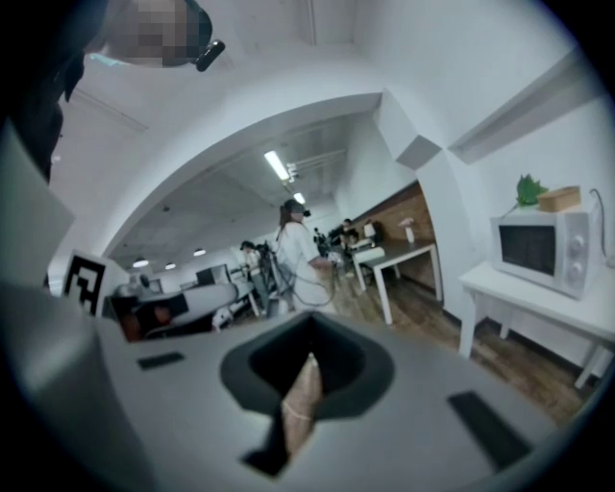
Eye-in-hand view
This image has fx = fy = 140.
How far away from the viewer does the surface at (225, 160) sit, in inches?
about 95.3 inches
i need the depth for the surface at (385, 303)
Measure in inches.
about 54.3 inches
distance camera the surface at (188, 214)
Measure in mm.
about 3854 millimetres
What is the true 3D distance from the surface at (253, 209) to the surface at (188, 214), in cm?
about 245.5 centimetres
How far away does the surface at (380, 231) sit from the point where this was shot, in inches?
about 107.6 inches
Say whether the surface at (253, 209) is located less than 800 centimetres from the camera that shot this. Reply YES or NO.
YES
